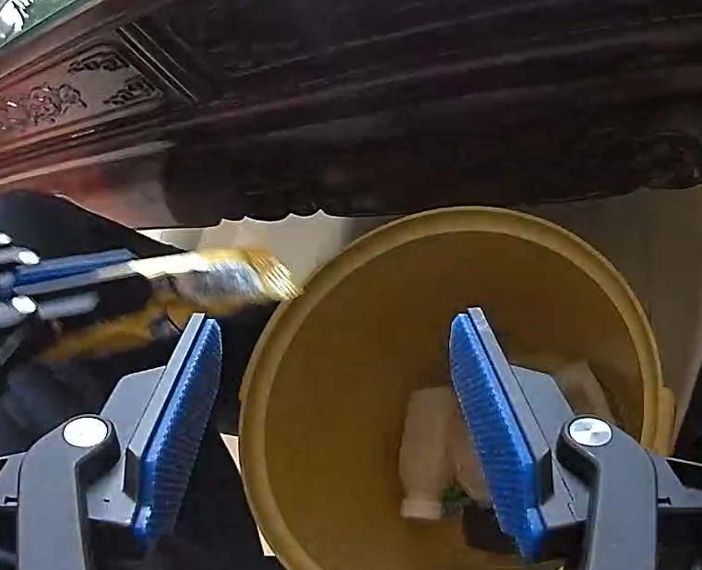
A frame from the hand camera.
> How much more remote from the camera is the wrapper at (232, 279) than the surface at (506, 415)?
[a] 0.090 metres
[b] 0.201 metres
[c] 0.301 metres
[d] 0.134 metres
[d]
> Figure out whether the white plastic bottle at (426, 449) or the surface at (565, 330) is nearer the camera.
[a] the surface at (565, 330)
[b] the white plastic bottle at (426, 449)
[a]
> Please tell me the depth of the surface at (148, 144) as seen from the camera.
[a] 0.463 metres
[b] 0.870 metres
[a]
